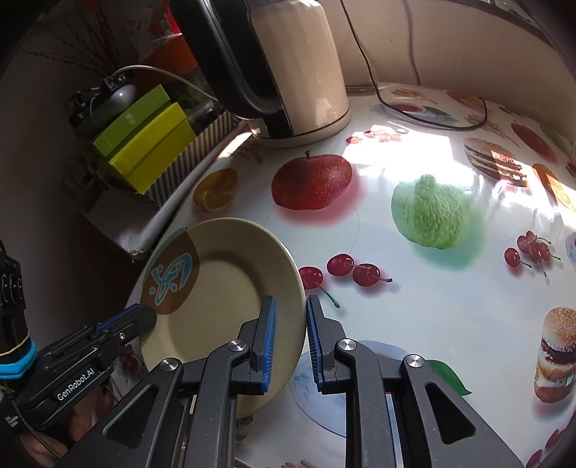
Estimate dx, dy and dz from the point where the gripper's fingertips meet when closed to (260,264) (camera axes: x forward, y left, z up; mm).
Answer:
(14, 18, 24)

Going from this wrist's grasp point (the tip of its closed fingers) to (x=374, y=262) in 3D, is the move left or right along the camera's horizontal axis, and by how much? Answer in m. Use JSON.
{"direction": "right", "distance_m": 0.061}

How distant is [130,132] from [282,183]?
27.5cm

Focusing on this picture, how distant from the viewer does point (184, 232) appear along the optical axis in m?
0.172

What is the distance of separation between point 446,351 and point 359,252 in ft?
0.317

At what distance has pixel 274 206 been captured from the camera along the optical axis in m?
0.208

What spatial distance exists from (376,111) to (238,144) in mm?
206

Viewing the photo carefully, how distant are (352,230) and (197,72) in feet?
1.331

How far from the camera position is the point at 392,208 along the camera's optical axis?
0.546ft

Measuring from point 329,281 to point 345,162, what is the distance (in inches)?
5.02

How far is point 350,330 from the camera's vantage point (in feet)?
0.431

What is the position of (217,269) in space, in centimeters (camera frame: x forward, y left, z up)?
(16.0, 5.2, -1.9)

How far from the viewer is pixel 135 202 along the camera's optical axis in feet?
1.123

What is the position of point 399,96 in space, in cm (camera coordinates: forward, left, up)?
(26.4, -18.0, 23.8)

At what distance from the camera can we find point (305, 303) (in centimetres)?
12.0

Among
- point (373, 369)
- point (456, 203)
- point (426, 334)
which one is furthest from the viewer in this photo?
point (456, 203)

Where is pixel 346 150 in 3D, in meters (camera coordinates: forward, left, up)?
(0.221, -0.064, 0.103)

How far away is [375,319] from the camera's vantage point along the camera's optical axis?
0.426ft

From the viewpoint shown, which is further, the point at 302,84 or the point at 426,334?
the point at 302,84

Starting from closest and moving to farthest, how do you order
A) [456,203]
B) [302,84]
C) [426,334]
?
[426,334]
[456,203]
[302,84]

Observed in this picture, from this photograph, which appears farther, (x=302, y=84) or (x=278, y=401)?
(x=302, y=84)

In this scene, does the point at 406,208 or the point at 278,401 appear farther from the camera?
the point at 406,208

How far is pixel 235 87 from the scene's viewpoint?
14.1 cm

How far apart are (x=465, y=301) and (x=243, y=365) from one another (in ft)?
0.471

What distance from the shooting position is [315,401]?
0.113m

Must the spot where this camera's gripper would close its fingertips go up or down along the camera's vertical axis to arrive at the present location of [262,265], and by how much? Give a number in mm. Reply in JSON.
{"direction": "up", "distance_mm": 23}

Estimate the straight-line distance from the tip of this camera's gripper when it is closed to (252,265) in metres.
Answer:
0.037
